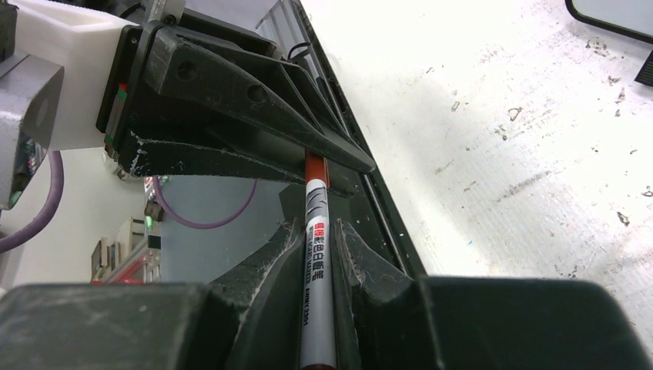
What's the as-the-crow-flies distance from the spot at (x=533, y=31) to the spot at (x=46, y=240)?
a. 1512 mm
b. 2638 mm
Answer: b
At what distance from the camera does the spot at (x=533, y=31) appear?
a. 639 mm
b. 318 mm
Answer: b
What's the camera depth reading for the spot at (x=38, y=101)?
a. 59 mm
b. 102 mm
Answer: b
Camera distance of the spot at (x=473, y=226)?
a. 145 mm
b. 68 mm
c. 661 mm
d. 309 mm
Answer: d
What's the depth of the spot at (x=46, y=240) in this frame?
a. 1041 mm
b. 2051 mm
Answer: b
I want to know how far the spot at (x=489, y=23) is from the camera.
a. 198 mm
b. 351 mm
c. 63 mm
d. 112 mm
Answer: b
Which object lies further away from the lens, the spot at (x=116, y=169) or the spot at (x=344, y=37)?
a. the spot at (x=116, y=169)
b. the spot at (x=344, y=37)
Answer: a
